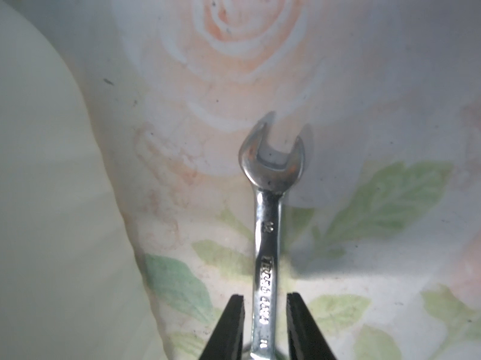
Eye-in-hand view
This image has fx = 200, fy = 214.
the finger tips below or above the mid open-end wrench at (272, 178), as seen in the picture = Below.
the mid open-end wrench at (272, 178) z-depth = 8.7 cm.
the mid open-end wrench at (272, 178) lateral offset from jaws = 0.5 cm to the right.
